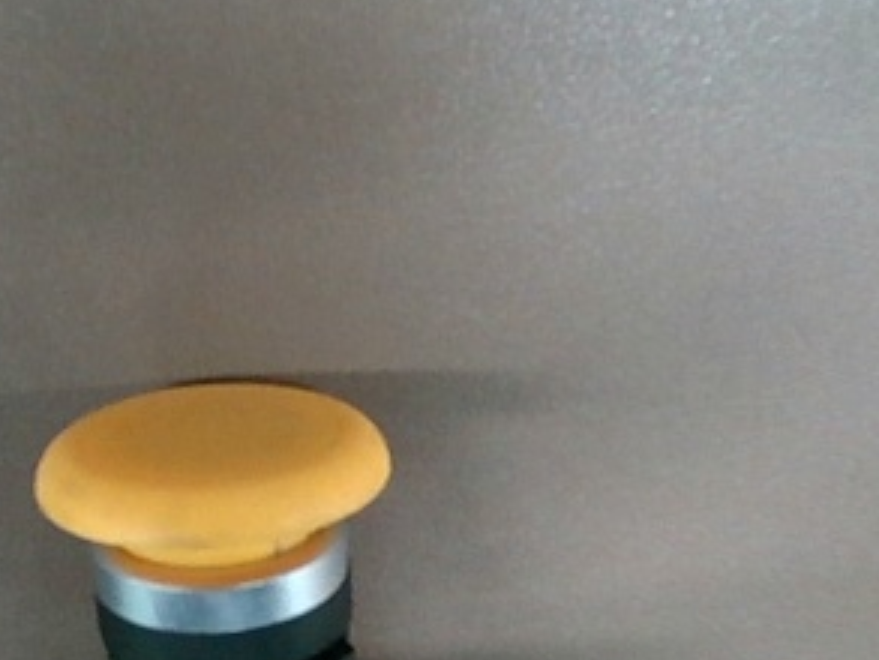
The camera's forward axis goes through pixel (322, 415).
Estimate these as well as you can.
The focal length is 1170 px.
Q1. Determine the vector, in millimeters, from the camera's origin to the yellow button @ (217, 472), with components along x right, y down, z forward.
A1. (-11, 6, 125)

